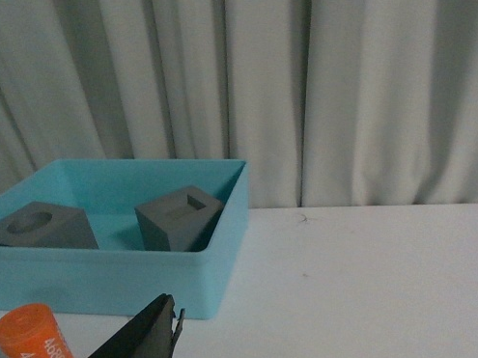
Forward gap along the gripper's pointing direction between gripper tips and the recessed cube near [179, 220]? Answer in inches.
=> 13.1 in.
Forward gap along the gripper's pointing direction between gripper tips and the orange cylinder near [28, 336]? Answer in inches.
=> 6.1 in.
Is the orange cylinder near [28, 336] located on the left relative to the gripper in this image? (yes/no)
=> Yes.
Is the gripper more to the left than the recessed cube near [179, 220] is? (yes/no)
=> No.
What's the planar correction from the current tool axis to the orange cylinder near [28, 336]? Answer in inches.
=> Left: 9.0 in and down: 7.4 in.
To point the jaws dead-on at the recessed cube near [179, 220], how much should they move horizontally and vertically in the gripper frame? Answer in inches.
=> Left: 5.5 in and down: 7.1 in.
